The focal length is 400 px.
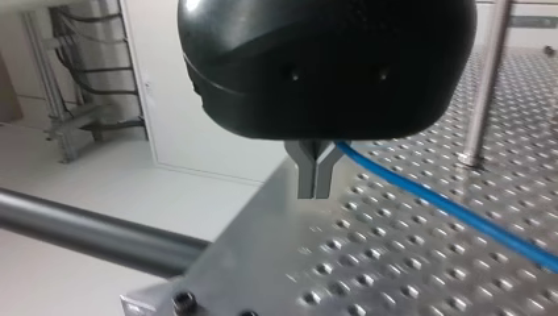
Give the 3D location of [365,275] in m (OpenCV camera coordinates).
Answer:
(0.039, 0.051, 0.193)

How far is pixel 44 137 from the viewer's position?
2.056 m

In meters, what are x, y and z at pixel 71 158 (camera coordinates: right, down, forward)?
(-0.952, -0.053, 1.805)

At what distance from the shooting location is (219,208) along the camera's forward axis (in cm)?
145.5

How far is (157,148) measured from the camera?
5.566 feet

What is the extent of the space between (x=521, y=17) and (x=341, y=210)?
1038 mm

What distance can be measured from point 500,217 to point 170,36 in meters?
1.391

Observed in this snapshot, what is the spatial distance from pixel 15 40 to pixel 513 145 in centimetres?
238.6

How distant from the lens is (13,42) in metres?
2.037

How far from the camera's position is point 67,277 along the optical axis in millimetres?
1157

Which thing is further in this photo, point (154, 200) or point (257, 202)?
point (154, 200)

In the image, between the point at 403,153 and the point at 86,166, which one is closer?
the point at 403,153

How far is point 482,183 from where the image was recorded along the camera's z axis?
271mm

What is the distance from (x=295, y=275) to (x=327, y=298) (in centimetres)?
2.0

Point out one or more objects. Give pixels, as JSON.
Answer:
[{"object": "cable", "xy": [449, 206]}]

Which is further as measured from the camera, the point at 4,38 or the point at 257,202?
the point at 4,38

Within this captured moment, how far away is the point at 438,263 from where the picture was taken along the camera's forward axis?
0.200 metres

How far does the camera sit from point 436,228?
0.741 feet
